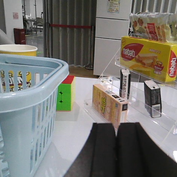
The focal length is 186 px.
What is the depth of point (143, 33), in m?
0.544
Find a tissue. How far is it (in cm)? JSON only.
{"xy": [152, 97], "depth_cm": 40.3}
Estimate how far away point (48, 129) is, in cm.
37.2
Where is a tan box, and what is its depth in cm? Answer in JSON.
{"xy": [106, 106], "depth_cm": 51.3}
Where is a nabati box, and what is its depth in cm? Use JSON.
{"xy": [150, 56], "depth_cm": 47.8}
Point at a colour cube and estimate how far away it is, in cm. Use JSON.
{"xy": [65, 92], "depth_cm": 55.4}
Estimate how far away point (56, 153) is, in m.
0.397
